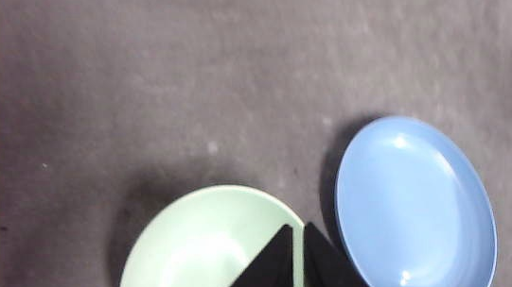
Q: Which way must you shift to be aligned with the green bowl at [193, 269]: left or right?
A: left
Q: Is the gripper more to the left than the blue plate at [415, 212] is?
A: yes
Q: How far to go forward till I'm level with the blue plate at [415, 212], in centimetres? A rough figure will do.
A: 28 centimetres
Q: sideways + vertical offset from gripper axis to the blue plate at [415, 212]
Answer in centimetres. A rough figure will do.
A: right by 12 centimetres, then down by 16 centimetres
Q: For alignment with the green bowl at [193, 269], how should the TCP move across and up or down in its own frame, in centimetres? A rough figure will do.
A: left by 8 centimetres, then down by 14 centimetres
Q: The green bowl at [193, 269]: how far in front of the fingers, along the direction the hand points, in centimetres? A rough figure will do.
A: 16 centimetres
